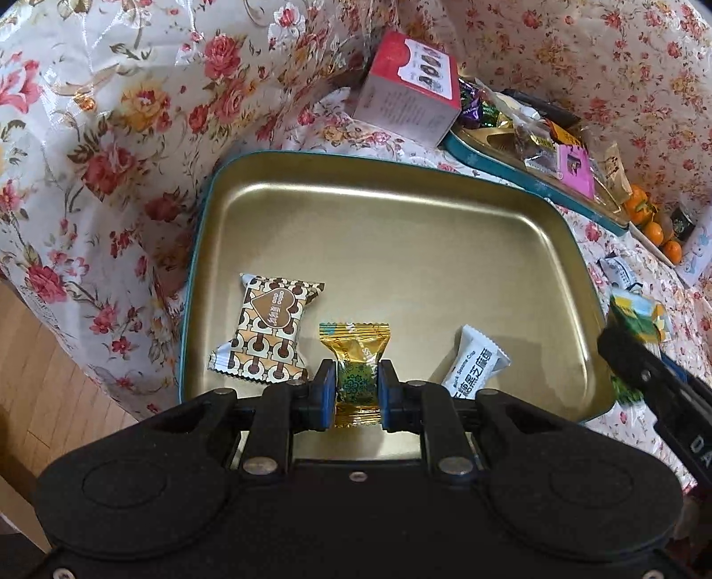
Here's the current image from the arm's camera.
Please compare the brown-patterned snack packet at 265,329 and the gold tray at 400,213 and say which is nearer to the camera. the brown-patterned snack packet
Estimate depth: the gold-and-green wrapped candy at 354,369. ~5.7 in
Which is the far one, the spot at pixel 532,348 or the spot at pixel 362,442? the spot at pixel 532,348
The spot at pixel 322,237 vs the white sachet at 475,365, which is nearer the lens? the white sachet at 475,365
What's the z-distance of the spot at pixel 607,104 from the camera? ~13.4 in
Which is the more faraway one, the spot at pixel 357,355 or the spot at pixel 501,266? the spot at pixel 501,266
